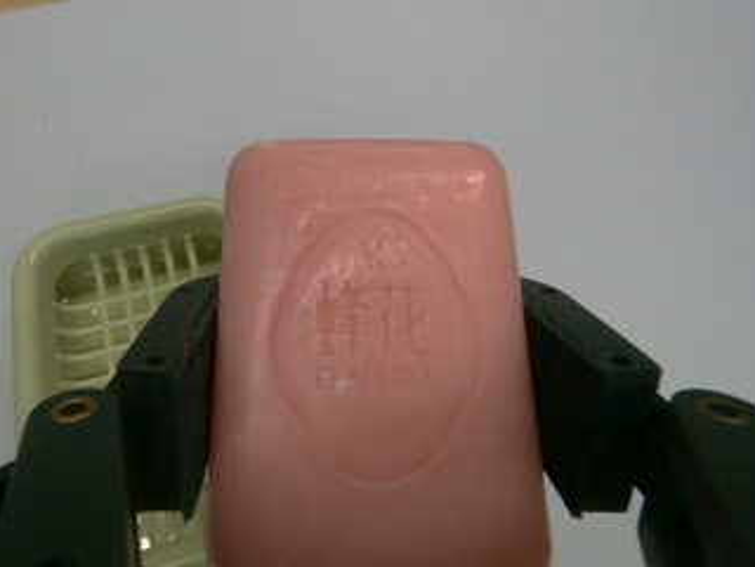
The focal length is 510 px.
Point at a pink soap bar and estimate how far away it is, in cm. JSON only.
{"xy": [373, 450], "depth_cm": 7.4}
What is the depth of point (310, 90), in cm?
26.6
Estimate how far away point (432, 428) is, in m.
0.075
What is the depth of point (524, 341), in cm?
8.2
